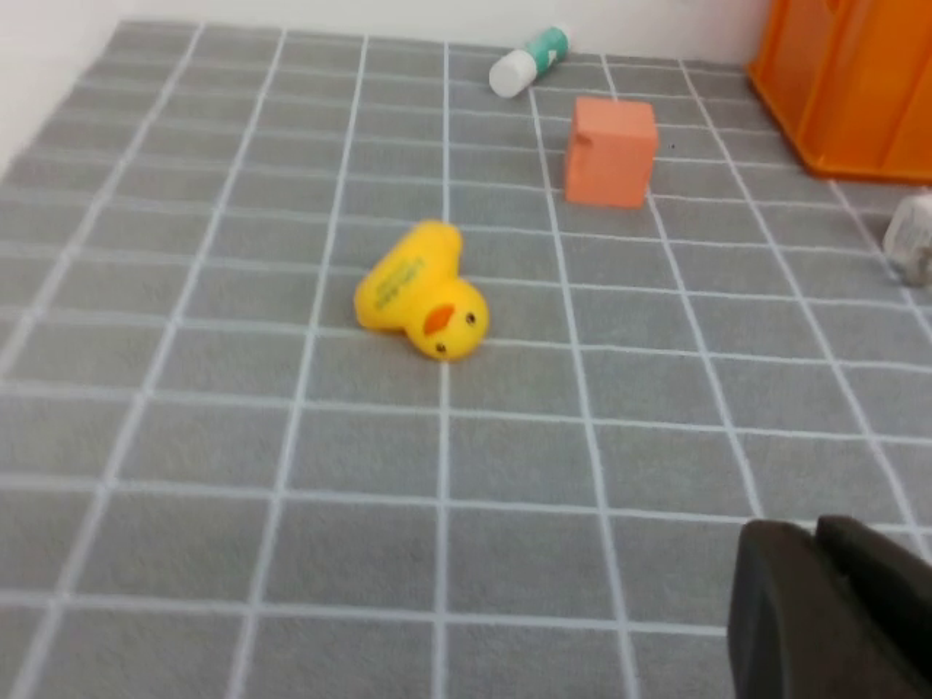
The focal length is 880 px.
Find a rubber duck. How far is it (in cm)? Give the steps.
Location: (412, 291)
Endpoints: (386, 256), (479, 343)
Apparent size = sqrt((479 - 386)^2 + (343 - 256)^2) = 127 px
True size ≈ 4.4 cm
Distance from the camera = focal length * true size / apparent size = 880 * 4.4 / 127 = 30.5 cm
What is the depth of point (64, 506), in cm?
25.2
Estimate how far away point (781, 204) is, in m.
0.430
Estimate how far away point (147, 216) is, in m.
0.377
